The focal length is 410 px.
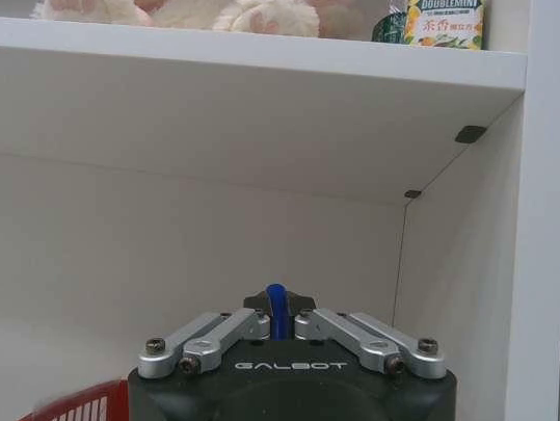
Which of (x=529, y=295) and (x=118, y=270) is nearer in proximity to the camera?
(x=529, y=295)

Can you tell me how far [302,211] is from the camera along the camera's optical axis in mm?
415

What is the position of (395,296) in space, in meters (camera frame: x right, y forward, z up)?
(0.109, 0.393, -0.082)

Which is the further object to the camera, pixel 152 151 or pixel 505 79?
pixel 152 151

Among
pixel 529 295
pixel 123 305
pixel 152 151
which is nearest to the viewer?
pixel 529 295

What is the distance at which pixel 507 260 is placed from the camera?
17.3 cm

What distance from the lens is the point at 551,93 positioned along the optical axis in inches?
7.01

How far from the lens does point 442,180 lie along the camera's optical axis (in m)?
0.29

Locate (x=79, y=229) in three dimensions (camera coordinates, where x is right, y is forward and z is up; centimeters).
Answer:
(-21.9, 43.1, -2.1)

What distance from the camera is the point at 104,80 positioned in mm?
230

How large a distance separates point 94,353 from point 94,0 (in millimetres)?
328

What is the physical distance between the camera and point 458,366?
0.21 m

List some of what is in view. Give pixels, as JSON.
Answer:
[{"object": "slim blue pen", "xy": [276, 310]}]

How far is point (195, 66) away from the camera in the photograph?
0.20 meters

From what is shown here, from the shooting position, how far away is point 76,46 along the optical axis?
203 millimetres

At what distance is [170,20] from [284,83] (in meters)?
0.17

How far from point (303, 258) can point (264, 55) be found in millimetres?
247

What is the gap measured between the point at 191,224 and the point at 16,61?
230 millimetres
